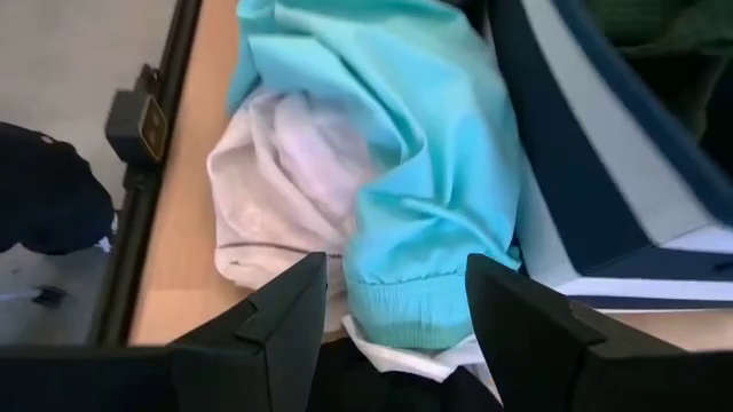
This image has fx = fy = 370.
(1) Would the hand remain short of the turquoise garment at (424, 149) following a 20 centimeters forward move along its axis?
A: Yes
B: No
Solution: B
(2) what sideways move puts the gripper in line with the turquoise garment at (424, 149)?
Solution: right 1.8 centimeters
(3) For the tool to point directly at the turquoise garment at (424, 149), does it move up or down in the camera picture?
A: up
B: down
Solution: A
